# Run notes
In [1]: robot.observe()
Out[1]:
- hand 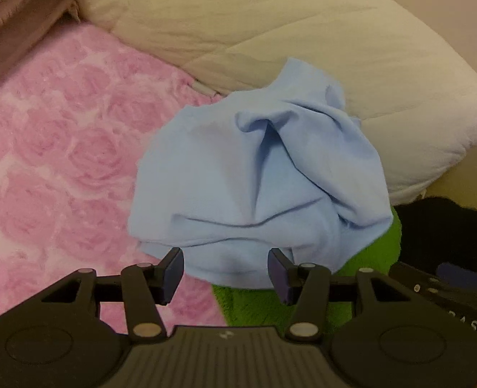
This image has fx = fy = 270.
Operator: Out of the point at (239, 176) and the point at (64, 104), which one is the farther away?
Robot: point at (64, 104)
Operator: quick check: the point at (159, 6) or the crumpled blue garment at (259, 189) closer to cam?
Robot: crumpled blue garment at (259, 189)
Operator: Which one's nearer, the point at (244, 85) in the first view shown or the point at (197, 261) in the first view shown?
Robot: point at (197, 261) in the first view shown
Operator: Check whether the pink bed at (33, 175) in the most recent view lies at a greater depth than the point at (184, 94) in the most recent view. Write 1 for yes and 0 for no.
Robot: 0
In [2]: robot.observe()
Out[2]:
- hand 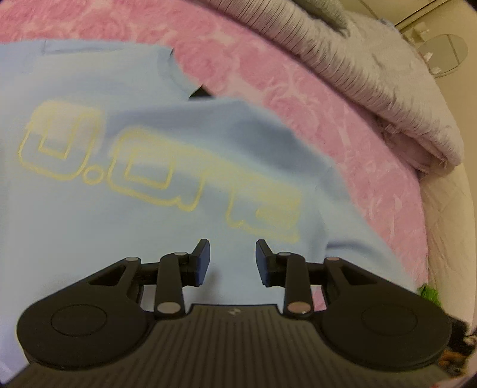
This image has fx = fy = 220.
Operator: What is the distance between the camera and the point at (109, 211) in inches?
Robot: 7.6
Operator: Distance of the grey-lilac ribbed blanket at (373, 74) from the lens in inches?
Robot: 18.8
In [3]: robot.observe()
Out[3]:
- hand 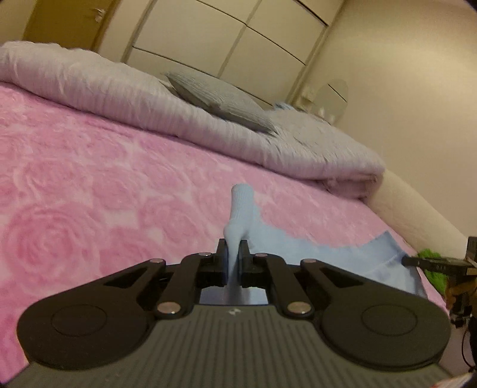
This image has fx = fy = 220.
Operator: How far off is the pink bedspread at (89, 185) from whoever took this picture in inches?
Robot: 11.4
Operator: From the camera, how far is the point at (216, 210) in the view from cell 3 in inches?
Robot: 16.4
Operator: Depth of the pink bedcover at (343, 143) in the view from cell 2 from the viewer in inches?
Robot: 18.5
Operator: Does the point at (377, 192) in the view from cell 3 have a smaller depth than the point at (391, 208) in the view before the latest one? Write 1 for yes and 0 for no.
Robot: 0
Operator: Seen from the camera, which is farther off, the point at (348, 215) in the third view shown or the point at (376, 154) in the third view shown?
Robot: point at (376, 154) in the third view shown
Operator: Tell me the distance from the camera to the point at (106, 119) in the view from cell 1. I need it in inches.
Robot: 15.2
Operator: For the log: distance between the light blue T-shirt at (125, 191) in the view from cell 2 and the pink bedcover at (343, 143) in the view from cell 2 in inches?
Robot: 18.2
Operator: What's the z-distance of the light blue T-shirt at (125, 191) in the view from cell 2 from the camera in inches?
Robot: 8.2
